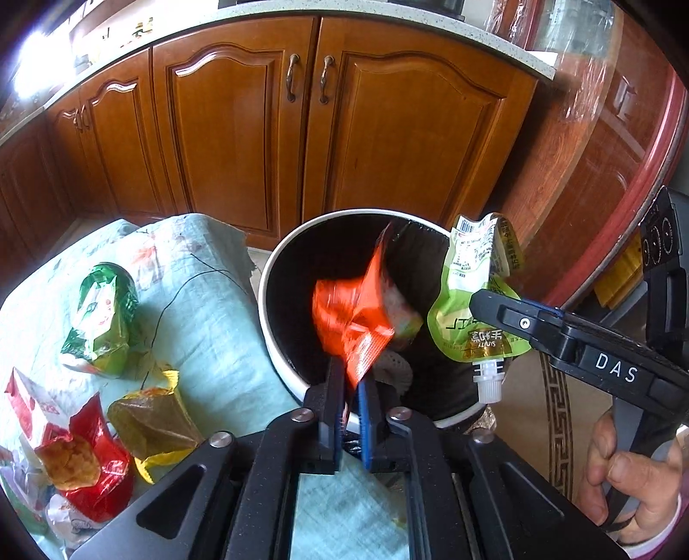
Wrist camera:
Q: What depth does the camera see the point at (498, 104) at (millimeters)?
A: about 398 mm
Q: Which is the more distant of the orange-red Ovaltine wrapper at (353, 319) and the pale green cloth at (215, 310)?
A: the pale green cloth
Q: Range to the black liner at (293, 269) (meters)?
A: about 0.214 m
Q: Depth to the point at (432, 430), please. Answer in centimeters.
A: about 7.1 cm
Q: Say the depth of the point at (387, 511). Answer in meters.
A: about 0.117 m
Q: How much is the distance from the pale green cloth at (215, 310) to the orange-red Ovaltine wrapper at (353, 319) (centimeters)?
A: about 12.3 cm
